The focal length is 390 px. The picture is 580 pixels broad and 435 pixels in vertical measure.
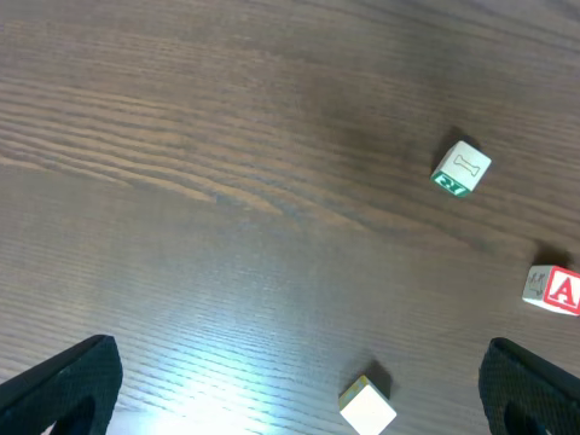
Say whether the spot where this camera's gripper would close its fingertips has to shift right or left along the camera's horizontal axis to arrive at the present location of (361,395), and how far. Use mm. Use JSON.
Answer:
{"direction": "right", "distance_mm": 52}

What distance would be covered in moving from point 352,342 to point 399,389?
52 millimetres

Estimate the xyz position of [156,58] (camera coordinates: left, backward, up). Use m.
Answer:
(0.122, -0.361, 0.146)

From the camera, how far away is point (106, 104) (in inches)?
14.06

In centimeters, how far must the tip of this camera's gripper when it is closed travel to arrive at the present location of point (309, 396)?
24.7

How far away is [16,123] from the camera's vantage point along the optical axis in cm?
35.9

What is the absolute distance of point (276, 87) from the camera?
1.153ft

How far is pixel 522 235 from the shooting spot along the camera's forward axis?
1.063 feet

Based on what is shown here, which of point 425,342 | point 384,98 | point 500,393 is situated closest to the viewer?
point 500,393

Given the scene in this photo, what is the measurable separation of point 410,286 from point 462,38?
228mm

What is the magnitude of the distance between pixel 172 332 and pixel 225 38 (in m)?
0.266

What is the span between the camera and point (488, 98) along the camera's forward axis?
34.1cm

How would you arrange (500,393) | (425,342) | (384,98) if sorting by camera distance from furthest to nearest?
(384,98)
(425,342)
(500,393)

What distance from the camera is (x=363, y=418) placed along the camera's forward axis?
285mm

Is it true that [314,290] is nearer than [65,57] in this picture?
Yes

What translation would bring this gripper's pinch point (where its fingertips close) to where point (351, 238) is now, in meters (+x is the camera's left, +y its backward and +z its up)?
(-0.051, -0.235, 0.016)

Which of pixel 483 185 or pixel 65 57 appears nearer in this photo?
pixel 483 185

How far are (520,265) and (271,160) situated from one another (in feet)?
0.745

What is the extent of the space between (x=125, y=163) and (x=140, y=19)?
0.139 meters

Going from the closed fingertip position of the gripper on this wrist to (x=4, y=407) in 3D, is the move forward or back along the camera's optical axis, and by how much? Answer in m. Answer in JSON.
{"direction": "back", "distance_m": 0.034}

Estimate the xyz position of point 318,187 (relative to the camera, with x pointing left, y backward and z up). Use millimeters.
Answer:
(-24, -338, 25)

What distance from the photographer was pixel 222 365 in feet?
1.057

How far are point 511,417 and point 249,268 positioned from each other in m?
0.262

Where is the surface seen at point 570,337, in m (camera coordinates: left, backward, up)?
(-0.228, -0.312, -0.098)

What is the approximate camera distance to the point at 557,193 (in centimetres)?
32.7

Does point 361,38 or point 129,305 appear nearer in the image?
point 129,305

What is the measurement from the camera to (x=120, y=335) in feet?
1.081
